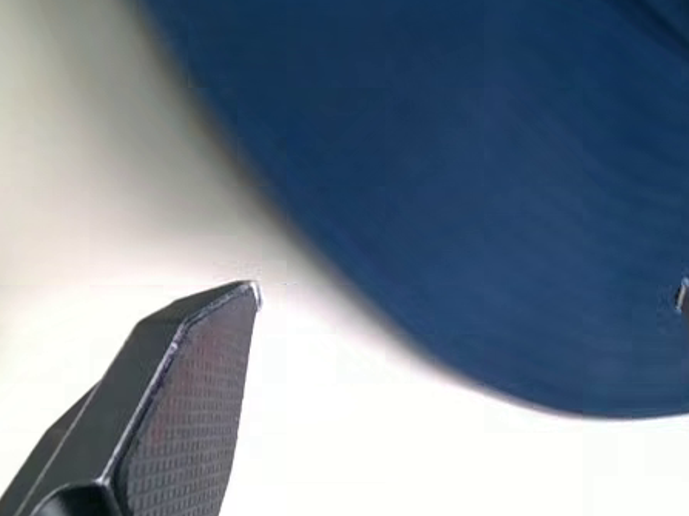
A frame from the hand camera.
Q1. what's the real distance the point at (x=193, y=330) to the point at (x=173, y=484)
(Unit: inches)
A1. About 0.7 in

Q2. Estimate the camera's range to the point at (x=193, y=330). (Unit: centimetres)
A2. About 7.5 cm

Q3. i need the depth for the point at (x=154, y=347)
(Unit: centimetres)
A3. About 7.2 cm

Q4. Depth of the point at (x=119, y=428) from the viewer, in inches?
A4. About 2.4 in

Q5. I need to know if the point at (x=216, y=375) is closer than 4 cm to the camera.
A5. Nope

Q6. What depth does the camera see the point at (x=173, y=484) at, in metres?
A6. About 0.068 m

